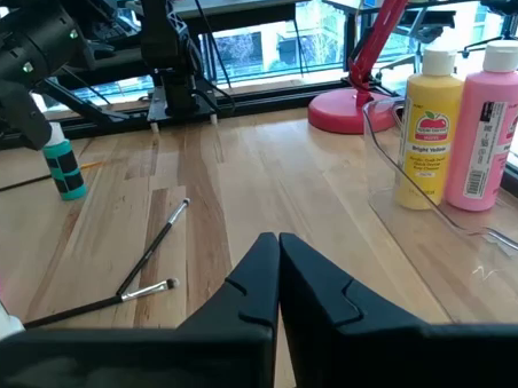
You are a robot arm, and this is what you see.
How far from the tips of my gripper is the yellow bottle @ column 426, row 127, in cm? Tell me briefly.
About 29.9 cm.
